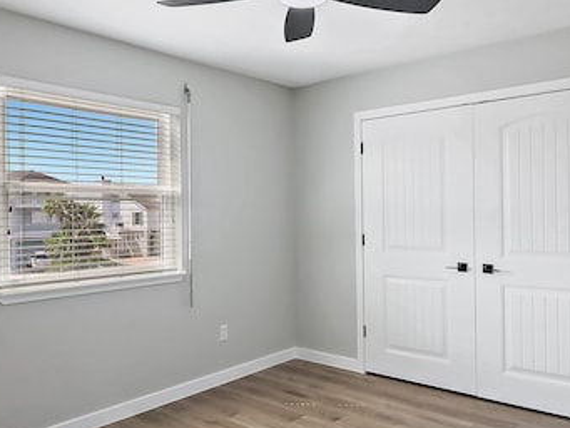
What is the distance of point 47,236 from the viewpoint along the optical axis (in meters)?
3.07

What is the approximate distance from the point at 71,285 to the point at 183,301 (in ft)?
2.89

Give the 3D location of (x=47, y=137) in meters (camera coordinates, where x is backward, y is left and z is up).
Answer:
(-3.08, 1.44, 0.45)

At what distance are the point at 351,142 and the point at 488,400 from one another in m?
2.28

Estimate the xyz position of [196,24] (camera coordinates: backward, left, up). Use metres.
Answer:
(-3.11, 0.54, 1.15)

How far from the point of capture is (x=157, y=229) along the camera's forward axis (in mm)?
3679

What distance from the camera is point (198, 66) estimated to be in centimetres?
392

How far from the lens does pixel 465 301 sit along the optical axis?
3.63 meters

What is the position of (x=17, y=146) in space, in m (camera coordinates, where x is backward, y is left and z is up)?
(-2.95, 1.55, 0.39)

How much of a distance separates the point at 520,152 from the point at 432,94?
2.67 ft

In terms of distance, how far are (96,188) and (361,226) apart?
212 centimetres

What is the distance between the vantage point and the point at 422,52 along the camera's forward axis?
3.68 metres

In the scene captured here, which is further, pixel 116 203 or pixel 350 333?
pixel 350 333

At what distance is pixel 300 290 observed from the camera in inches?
184

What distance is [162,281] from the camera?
11.9 feet

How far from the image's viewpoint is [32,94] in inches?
119

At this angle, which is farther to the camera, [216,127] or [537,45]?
[216,127]

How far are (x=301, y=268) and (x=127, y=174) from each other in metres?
1.89

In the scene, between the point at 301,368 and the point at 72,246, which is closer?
the point at 72,246

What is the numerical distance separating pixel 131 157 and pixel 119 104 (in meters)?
0.36

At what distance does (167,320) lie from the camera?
3647 millimetres
